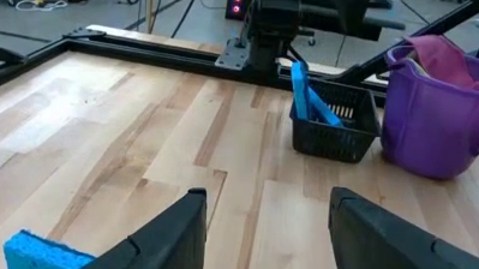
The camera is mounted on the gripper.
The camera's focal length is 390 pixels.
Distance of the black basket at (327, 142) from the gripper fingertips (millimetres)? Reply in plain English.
Straight-line range from the fingertips to the black basket at (327, 142): 394 millimetres.
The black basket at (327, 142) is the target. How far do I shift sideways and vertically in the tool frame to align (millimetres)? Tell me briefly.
It's 102 millimetres to the right and 120 millimetres down.
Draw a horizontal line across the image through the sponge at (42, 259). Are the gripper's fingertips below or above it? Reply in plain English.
The gripper's fingertips appear above the sponge at (42, 259) in the image.
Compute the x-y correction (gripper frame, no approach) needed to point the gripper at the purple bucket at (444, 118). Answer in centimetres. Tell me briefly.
Shift 22.2 centimetres to the right and 7.5 centimetres down.
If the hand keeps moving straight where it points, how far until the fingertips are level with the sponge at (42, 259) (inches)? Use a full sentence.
The fingertips would come level with the sponge at (42, 259) after a forward move of 3.9 inches.
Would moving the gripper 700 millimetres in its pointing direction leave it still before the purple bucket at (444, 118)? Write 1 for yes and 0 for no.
0
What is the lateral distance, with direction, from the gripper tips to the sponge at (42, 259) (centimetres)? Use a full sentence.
The lateral move that lines the hand up with the sponge at (42, 259) is 12.9 centimetres to the left.
